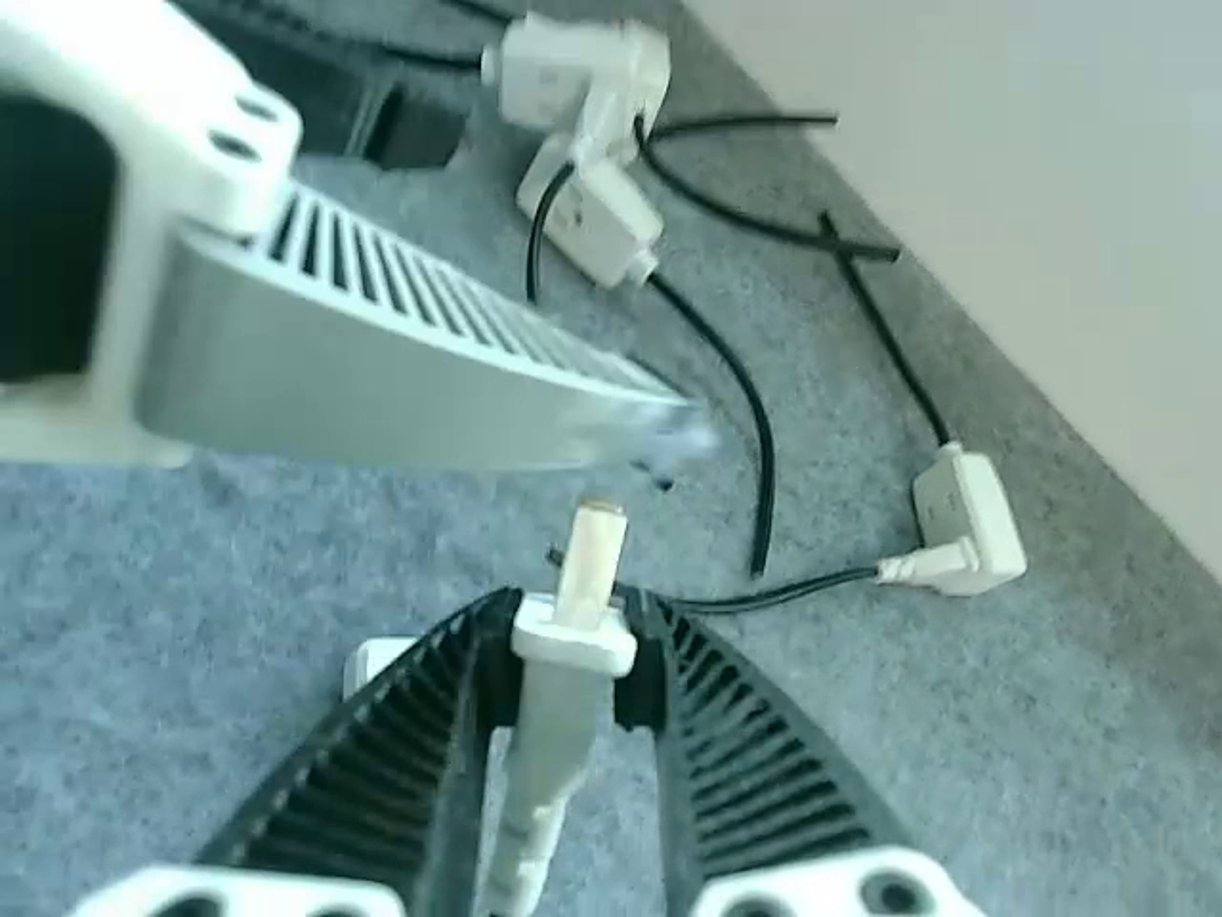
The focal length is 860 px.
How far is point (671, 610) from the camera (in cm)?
12.1
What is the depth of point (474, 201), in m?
0.309
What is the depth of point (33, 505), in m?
0.198
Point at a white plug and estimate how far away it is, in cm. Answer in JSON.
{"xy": [974, 553], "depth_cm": 31.2}
